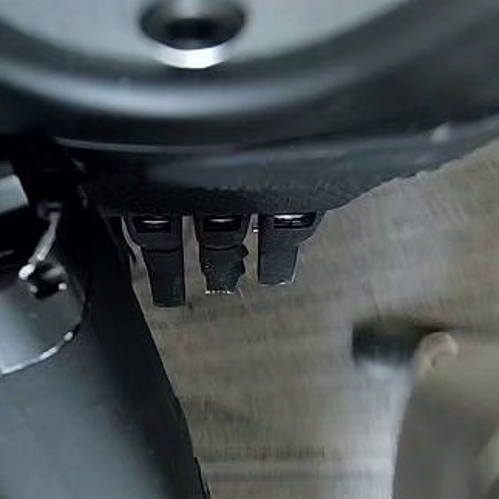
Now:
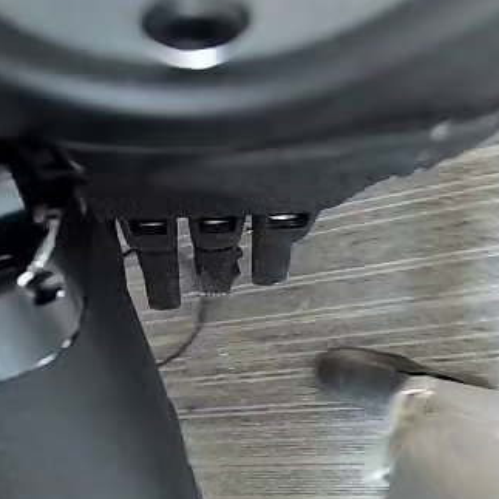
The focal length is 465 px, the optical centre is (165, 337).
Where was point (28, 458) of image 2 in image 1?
on the gripper
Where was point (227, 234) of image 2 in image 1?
on the gripper
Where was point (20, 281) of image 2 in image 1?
moved
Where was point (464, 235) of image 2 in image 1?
hidden
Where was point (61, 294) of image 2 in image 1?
on the gripper
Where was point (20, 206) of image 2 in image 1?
on the gripper
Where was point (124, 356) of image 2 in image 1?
on the gripper
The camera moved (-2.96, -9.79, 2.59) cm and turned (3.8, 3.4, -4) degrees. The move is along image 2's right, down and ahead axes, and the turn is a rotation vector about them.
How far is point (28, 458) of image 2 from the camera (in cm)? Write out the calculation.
Match in image 1: it moves with the camera, so can't triangulate
Depth: about 7.4 cm
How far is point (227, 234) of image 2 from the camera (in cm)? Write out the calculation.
Match in image 1: it moves with the camera, so can't triangulate
Depth: about 10.4 cm
